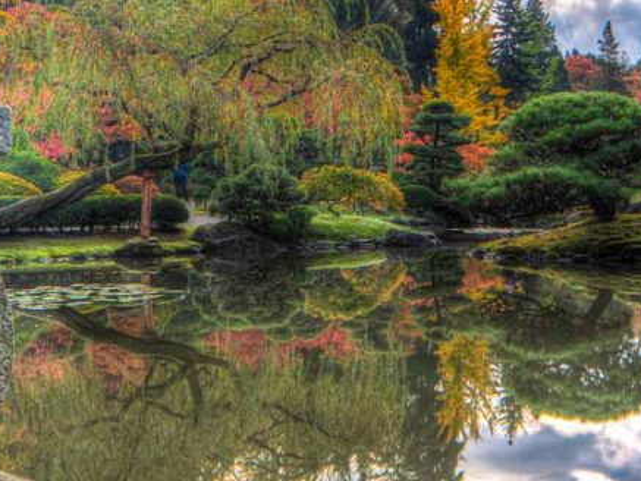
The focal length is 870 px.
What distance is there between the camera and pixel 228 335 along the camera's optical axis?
26.0ft

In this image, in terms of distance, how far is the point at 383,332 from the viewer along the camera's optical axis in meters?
8.06

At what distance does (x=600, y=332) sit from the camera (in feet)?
26.6

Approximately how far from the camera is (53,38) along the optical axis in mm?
12136

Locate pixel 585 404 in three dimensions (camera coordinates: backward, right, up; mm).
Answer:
(-5810, 1709, -1037)

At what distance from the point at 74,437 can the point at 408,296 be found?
5.99 metres

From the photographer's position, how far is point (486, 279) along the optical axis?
12061mm

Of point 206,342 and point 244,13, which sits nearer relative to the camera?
point 206,342

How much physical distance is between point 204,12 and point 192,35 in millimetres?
432

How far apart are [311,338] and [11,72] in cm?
730

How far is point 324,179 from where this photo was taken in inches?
636

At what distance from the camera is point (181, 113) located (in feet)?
41.7

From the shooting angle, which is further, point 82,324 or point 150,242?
point 150,242

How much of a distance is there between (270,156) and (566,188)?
4878mm

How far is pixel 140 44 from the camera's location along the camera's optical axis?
12.2m

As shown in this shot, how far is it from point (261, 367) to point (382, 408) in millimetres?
1416

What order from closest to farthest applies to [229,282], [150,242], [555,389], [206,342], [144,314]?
[555,389] → [206,342] → [144,314] → [229,282] → [150,242]

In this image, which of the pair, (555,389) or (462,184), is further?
(462,184)

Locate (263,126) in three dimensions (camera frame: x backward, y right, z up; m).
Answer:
(-12.91, -0.86, 1.71)

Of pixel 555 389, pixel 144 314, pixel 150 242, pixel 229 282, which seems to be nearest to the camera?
pixel 555 389

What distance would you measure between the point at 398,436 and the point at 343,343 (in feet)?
8.37

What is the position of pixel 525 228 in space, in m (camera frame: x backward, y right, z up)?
(-19.98, 4.65, 0.32)

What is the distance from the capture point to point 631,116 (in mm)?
14098
